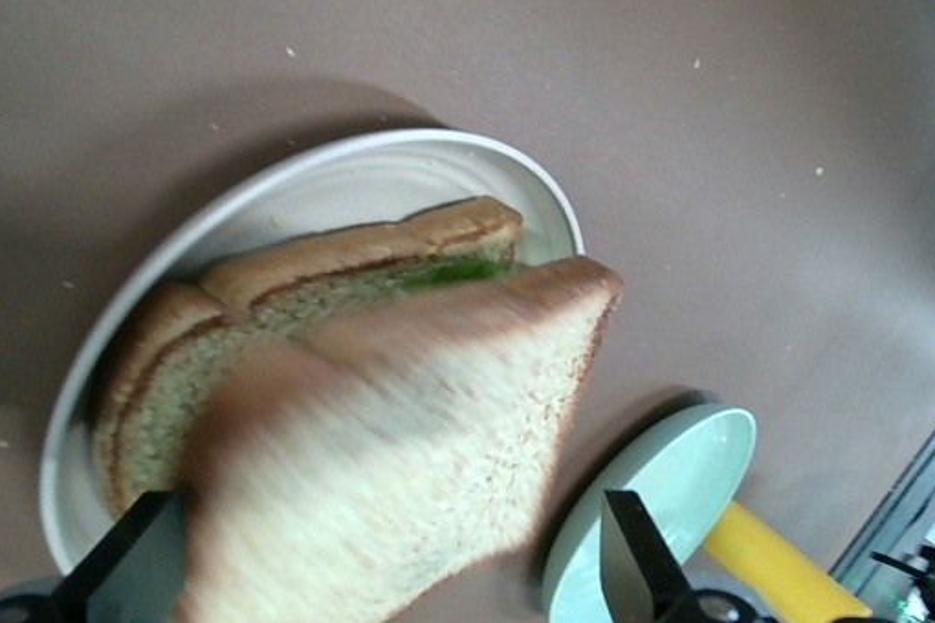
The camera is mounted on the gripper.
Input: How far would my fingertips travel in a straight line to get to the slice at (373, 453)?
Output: about 0.5 inches
